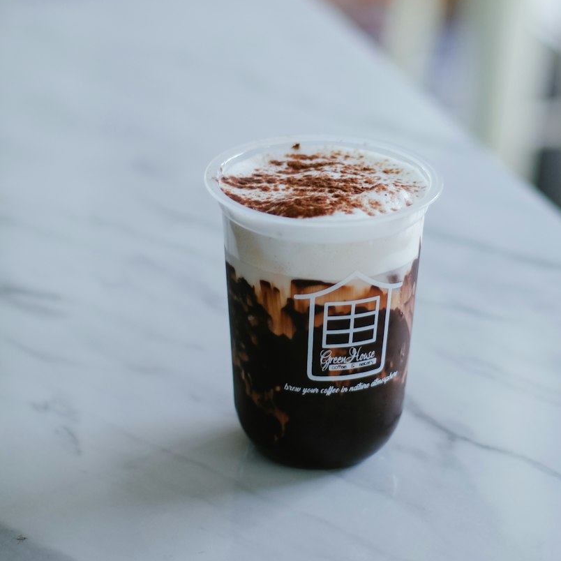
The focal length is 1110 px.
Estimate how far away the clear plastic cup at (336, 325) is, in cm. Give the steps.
Endpoints: (321, 141), (321, 471)
True size ≈ 16.2 cm
Size in pixels = 471 - 141 = 330 px
Depth = focal length * true size / size in pixels = 1110 * 16.2 / 330 = 54.5 cm
